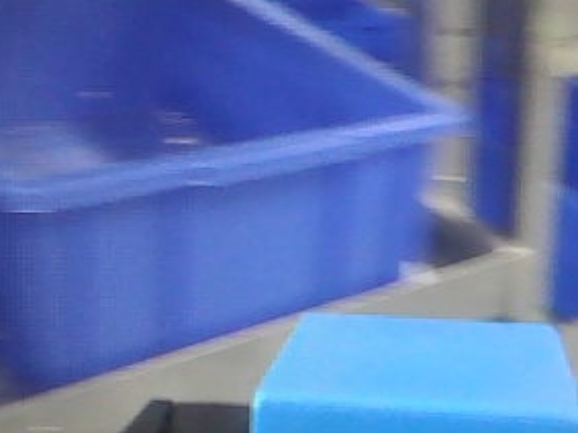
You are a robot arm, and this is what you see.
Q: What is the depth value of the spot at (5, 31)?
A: Maybe 104.7cm.
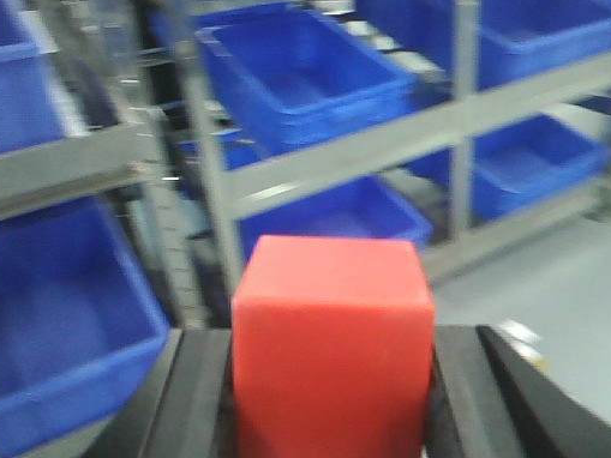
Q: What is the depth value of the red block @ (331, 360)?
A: Maybe 9.9cm.
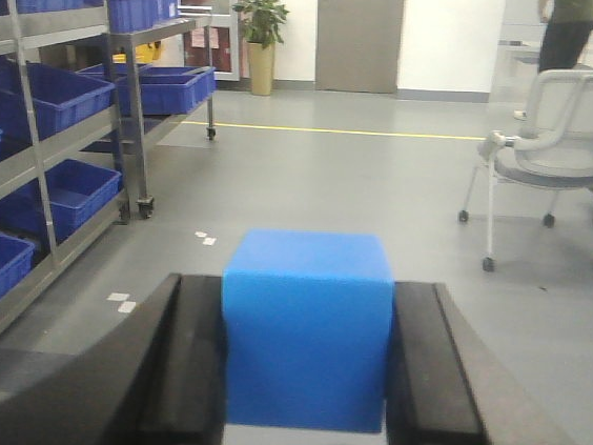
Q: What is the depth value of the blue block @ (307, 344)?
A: Maybe 9.8cm.
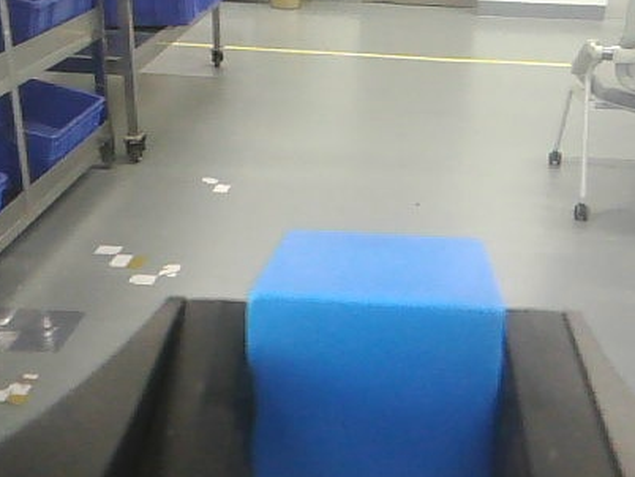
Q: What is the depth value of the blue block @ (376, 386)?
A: Maybe 9.8cm.
